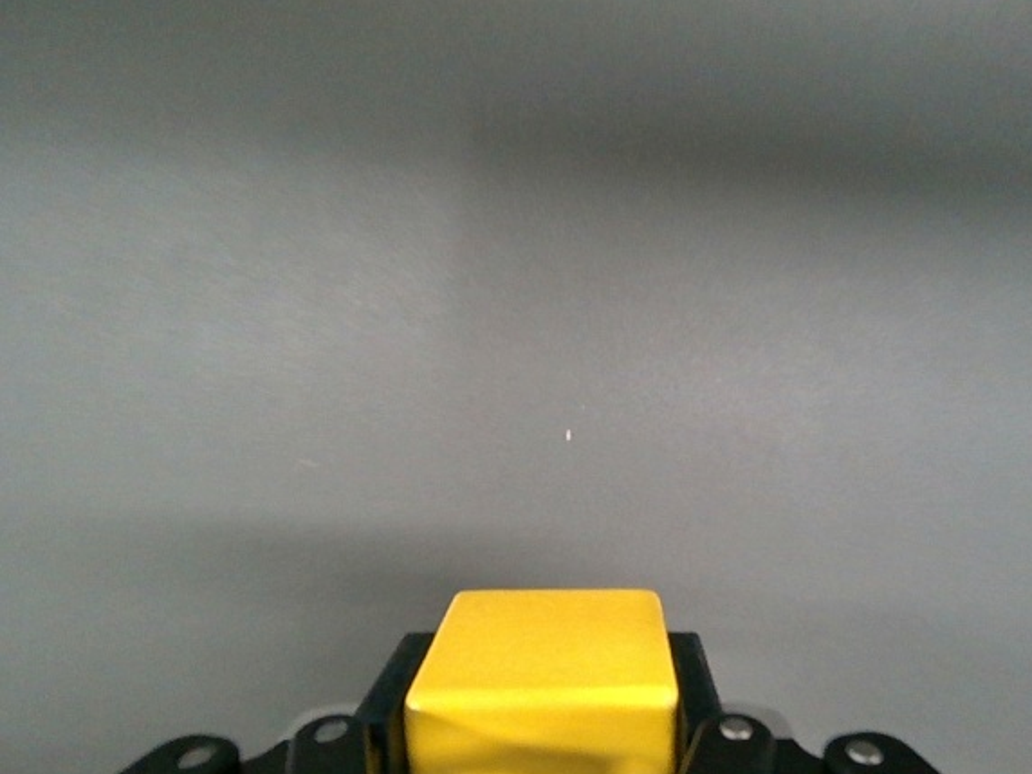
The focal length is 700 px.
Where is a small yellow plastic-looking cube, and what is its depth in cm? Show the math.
Position in the image: (543, 695)
Endpoints: (406, 726), (675, 726)
Size in the image = 675 - 406 = 269 px
Real size: about 4.9 cm
Depth = focal length * real size / size in the image = 700 * 4.9 / 269 = 12.8 cm
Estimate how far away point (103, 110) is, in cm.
33.8
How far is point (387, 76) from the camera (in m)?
0.33
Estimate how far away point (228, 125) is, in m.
0.34
